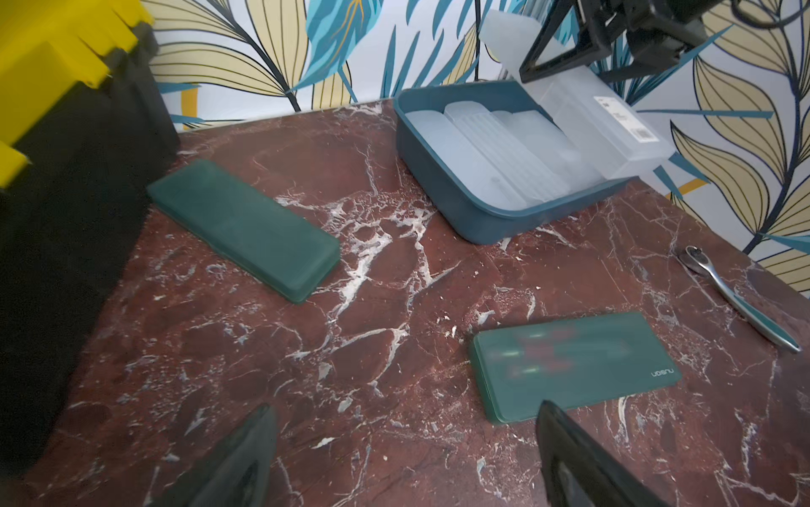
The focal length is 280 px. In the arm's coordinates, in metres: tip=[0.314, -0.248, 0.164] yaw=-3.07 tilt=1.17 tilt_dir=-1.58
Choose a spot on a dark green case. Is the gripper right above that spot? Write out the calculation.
Dark green case: at (251, 231)
Where the gripper would land: (364, 463)
Error right in the image ≈ -0.129 m
Error up in the image ≈ 0.172 m
Image right, in the arm's axes = (cos(yaw), sin(yaw)) = (cos(-3.07), sin(-3.07)) = (-0.997, -0.072)
Image up, in the arm's axes = (-sin(yaw), cos(yaw)) = (0.072, -0.997)
Move = error right · image right + error up · image up = -0.129 · (-0.997, -0.072) + 0.172 · (0.072, -0.997) = (0.141, -0.162) m
Target = tip + move = (0.314, -0.248) + (0.141, -0.162) = (0.455, -0.410) m
Length of the move = √(0.141² + (-0.162)²) = 0.215 m
Lined up (within 0.02 m)? 0.215 ≥ 0.02, so no
